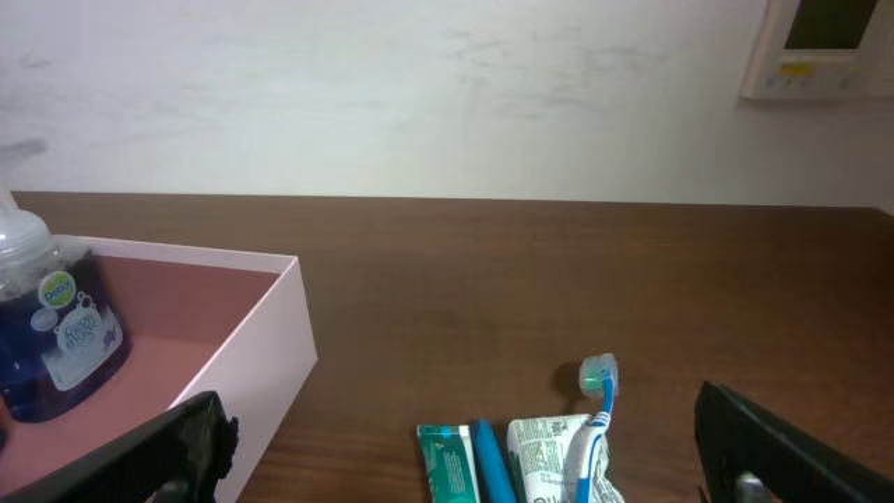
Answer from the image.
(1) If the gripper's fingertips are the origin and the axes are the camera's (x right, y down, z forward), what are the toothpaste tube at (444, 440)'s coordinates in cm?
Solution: (0.1, 8.1, 18.1)
